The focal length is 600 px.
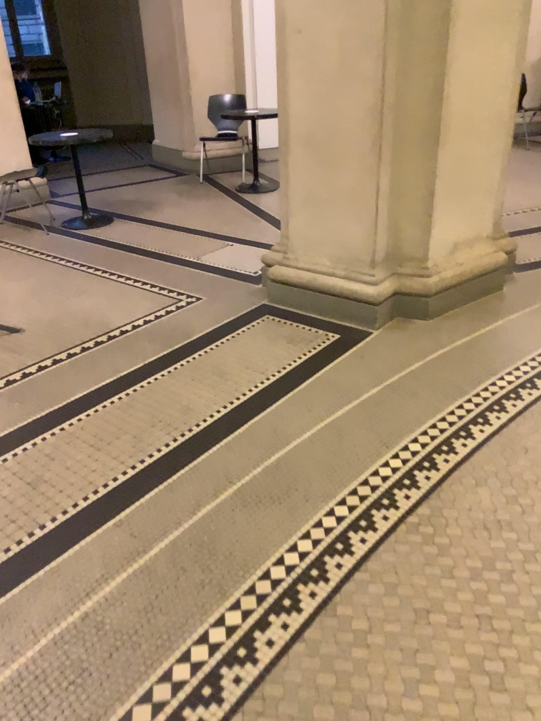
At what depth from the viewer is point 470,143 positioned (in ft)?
9.77

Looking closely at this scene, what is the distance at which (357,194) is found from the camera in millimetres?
2877

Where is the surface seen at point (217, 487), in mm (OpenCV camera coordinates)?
(-175, 451, 1995)

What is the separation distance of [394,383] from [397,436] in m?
0.39

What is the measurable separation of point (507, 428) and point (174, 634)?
1.41m

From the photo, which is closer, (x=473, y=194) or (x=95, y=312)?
(x=473, y=194)

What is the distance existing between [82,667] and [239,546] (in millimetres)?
522

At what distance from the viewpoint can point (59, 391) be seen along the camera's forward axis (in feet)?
8.56

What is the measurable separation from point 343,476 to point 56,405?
1.26m

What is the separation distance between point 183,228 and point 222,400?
264 cm

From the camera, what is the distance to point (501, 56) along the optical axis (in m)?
2.92

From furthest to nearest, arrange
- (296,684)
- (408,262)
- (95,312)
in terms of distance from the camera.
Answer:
(95,312), (408,262), (296,684)

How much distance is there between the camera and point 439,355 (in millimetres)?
2742

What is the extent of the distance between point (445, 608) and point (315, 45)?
7.93ft

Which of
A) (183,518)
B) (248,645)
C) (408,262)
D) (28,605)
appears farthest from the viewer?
(408,262)

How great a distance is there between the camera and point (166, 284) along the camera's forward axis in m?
3.71

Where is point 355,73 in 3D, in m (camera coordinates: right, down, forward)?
(0.38, -1.24, 2.65)

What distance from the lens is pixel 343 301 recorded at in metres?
3.13

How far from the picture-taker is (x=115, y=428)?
2340 millimetres

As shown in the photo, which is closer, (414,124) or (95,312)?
(414,124)

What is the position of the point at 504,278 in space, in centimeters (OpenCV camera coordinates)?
(139, -44, 352)

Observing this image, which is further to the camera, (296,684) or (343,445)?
(343,445)

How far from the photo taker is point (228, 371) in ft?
8.87
